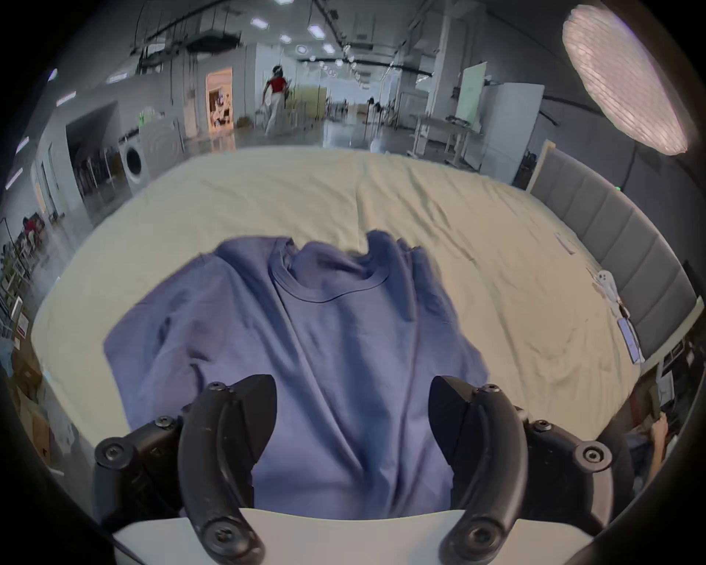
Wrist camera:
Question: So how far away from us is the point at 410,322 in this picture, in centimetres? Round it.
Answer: approx. 22 centimetres

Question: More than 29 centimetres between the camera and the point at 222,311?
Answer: no

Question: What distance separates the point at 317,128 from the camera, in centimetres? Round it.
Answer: approx. 414 centimetres

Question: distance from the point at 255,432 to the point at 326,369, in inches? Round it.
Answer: approx. 5 inches

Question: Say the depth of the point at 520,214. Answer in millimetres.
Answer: approx. 587 millimetres

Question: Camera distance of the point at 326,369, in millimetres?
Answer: approx. 186 millimetres

